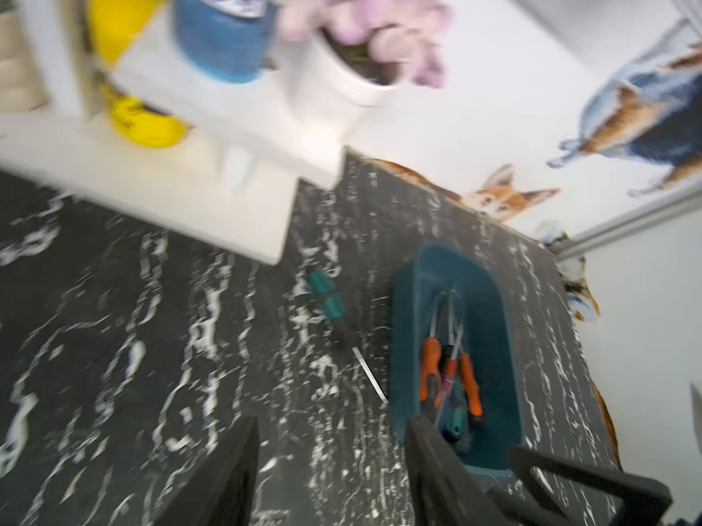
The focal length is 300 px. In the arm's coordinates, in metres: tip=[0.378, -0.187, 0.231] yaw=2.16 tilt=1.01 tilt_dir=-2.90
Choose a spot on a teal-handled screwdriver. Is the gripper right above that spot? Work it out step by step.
Teal-handled screwdriver: at (321, 284)
Where the gripper would land: (217, 425)
Error right in the picture ≈ 0.099 m
Error up in the picture ≈ 0.144 m
Picture right, in the arm's axes = (cos(yaw), sin(yaw)) = (cos(2.16), sin(2.16)) = (-0.556, 0.831)
Picture up, in the arm's axes = (-sin(yaw), cos(yaw)) = (-0.831, -0.556)
Move = error right · picture right + error up · picture up = 0.099 · (-0.556, 0.831) + 0.144 · (-0.831, -0.556) = (-0.175, 0.002) m
Target = tip + move = (0.378, -0.187) + (-0.175, 0.002) = (0.203, -0.185) m
Length of the move = √((-0.175)² + 0.002²) = 0.175 m
Lined up (within 0.02 m)? 0.175 ≥ 0.02, so no
